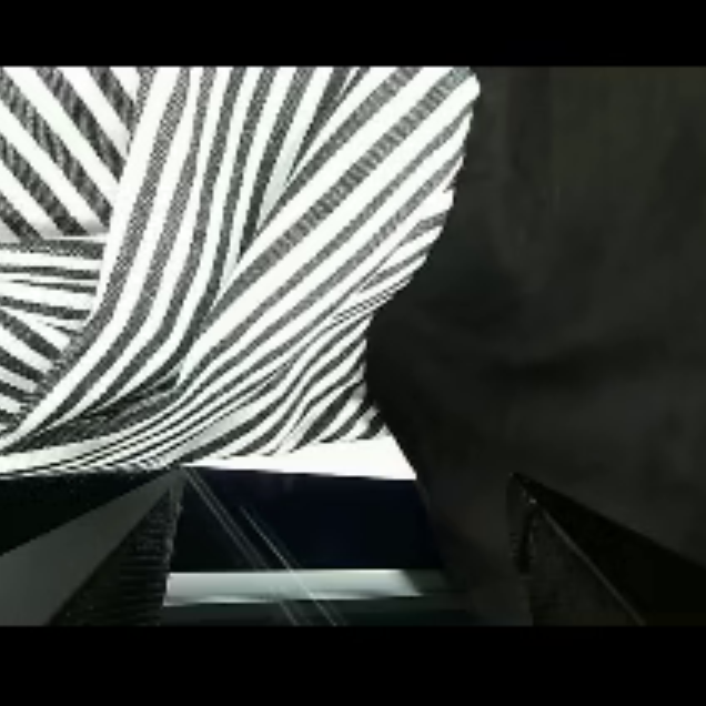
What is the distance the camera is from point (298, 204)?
0.556 feet

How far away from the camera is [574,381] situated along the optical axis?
0.279m

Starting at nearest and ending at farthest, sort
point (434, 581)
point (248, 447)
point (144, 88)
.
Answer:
1. point (144, 88)
2. point (248, 447)
3. point (434, 581)

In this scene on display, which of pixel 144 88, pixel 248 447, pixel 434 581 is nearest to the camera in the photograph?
pixel 144 88

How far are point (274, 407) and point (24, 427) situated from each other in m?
0.069

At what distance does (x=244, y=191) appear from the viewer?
0.181 m

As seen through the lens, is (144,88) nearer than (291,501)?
Yes

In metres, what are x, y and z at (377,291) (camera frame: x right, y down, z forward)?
(0.006, -0.016, 0.203)

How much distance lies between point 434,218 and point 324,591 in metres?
0.160

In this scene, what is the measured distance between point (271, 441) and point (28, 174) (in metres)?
0.095

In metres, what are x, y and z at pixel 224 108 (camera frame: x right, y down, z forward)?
(-0.028, -0.053, 0.172)

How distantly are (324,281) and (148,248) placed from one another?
0.039m

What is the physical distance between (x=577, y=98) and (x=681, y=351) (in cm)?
12.4

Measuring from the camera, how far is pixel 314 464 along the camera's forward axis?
0.267 meters

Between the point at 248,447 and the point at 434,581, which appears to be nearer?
the point at 248,447

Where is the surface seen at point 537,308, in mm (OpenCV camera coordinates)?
(58, -14, 254)

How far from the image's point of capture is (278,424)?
0.718 feet

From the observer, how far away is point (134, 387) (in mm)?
178

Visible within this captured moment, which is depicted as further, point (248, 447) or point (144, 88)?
point (248, 447)

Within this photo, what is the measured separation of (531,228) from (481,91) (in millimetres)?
52

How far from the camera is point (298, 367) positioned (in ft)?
0.696

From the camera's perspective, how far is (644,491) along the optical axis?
1.057 feet

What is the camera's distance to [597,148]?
227mm
